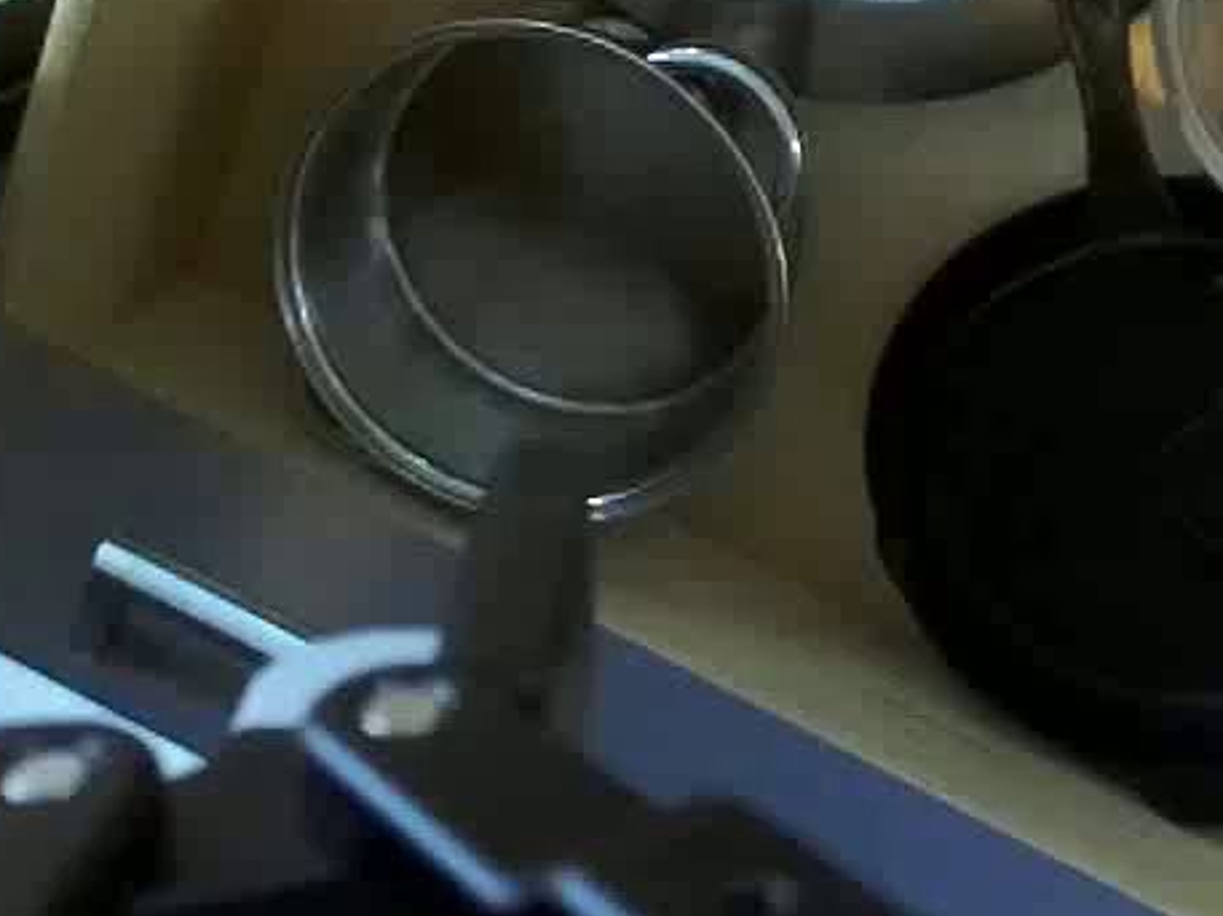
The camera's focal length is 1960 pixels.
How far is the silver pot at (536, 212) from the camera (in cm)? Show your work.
Actual span ~ 21.8 cm
Edges: (282, 225), (784, 309)
Span in pixels = sqrt((784 - 282)**2 + (309 - 225)**2) = 509 px
Depth = focal length * actual span / span in pixels = 1960 * 21.8 / 509 = 83.9 cm
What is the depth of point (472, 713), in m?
0.116
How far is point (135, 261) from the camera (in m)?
0.845
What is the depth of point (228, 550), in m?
0.580
